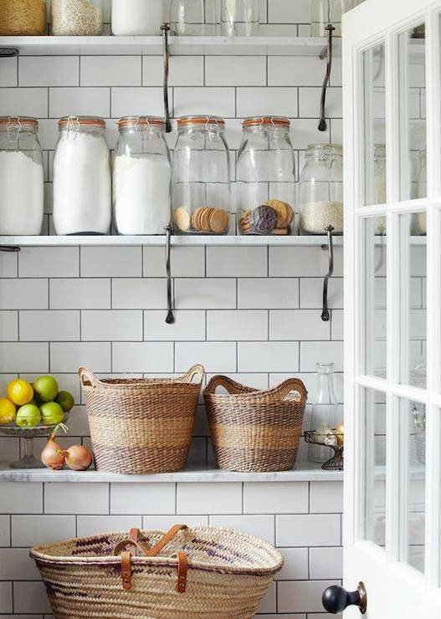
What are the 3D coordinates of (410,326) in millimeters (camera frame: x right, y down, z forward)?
(377, 34, 1725)

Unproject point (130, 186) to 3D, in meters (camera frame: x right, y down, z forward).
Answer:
(-0.23, -0.32, 2.28)

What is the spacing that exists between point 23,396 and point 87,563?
517 mm

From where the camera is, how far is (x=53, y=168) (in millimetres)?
2416

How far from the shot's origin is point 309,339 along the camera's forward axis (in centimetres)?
252

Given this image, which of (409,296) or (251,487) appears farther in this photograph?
(251,487)

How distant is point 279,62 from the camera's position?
98.1 inches

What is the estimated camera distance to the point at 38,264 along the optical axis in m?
2.50

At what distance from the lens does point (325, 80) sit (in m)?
2.40

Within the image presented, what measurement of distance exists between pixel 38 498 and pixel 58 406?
0.84 feet

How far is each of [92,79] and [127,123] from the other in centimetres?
27

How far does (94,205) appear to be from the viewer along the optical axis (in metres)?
2.29

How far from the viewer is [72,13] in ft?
7.66

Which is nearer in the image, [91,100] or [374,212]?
[374,212]

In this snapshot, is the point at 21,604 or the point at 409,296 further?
the point at 21,604

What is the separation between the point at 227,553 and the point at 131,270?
2.72 feet

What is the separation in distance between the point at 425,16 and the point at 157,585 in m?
1.39

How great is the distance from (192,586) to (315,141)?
1.27m

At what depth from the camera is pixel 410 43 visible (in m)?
1.72

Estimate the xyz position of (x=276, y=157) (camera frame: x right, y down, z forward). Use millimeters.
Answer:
(151, -409, 2342)

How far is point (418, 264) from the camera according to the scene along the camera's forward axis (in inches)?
66.4
